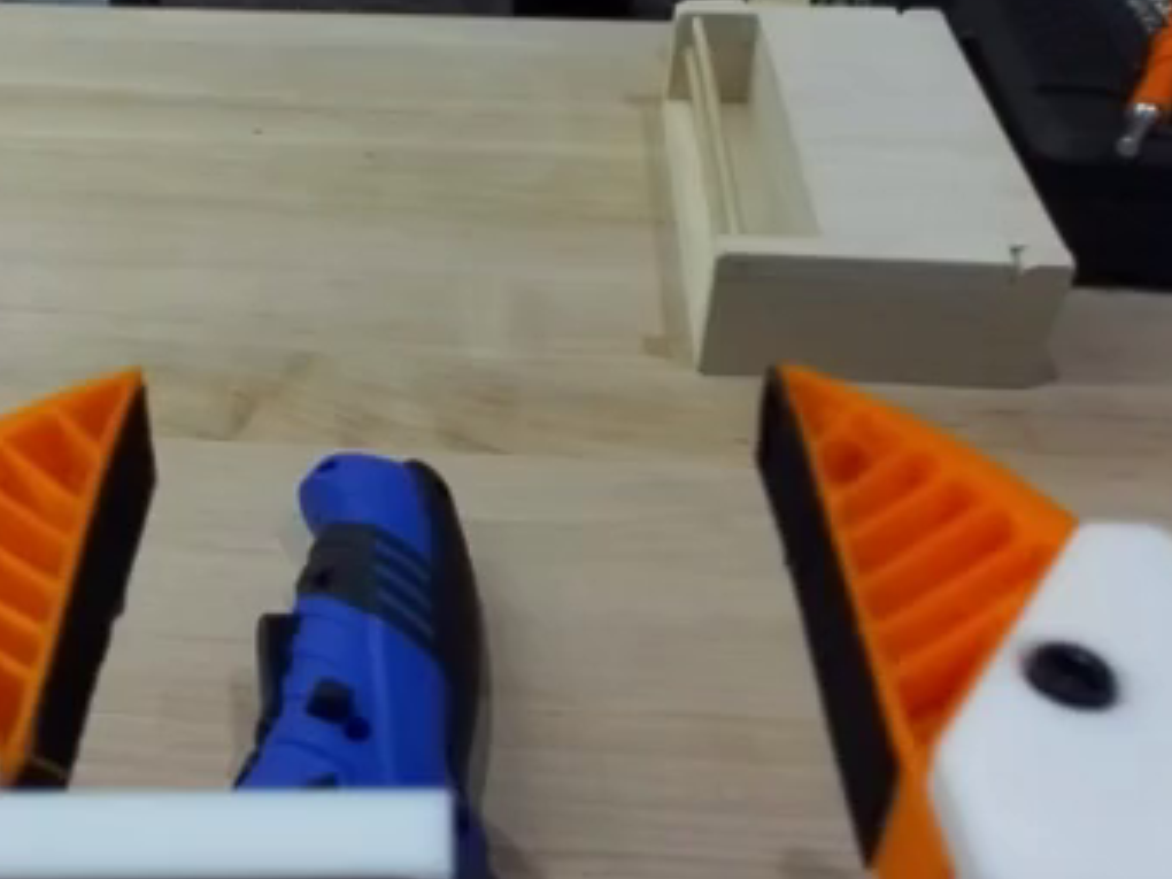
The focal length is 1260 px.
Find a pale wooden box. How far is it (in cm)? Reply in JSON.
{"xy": [873, 256], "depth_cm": 39.9}
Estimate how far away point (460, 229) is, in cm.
50.0
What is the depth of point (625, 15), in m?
1.581
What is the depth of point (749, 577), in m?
0.362
